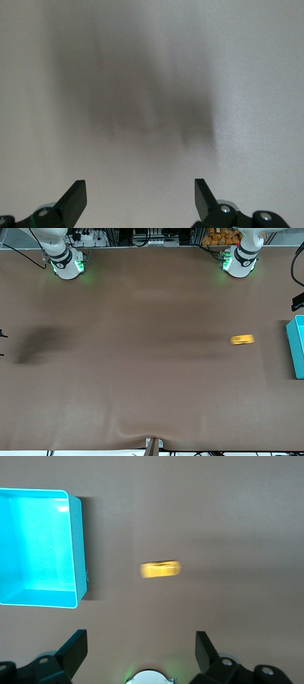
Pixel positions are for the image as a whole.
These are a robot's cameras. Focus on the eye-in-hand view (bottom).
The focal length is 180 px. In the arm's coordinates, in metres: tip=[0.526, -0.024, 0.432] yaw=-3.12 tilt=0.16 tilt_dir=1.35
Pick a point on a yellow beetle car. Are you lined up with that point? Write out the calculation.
Yellow beetle car: pixel (161, 570)
Spot straight below the gripper: (155, 558)
Error right in the image: about 0.018 m
Error up in the image: about -0.037 m
Image right, in the arm's axes = (cos(yaw), sin(yaw)) = (cos(-3.12), sin(-3.12)) = (-1.000, -0.022)
Image up, in the arm's axes = (-sin(yaw), cos(yaw)) = (0.022, -1.000)
Move = error right * image right + error up * image up = 0.018 * (-1.000, -0.022) + (-0.037) * (0.022, -1.000) = (-0.019, 0.037) m
Goal = tip + move = (0.526, -0.024) + (-0.019, 0.037) = (0.507, 0.013) m
Length of the move = sqrt((-0.019)^2 + 0.037^2) = 0.042 m
Lined up (within 0.02 m)? 0.042 >= 0.02, so no
